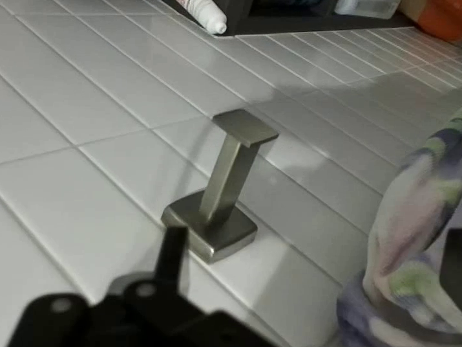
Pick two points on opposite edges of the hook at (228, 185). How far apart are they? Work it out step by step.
Real span ≈ 9.5 cm
Edges: (194, 252), (263, 121)
Apparent span = √((263 - 194)² + (252 - 121)²) = 148 px
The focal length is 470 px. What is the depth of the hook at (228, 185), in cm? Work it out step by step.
Distance from the camera = focal length · real span / apparent span = 470 · 9.5 / 148 = 30.2 cm
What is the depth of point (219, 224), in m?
0.321
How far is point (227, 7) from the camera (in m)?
0.646
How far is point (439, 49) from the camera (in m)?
1.124
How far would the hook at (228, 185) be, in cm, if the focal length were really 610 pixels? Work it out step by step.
Distance from the camera = focal length · real span / apparent span = 610 · 9.5 / 148 = 39.2 cm
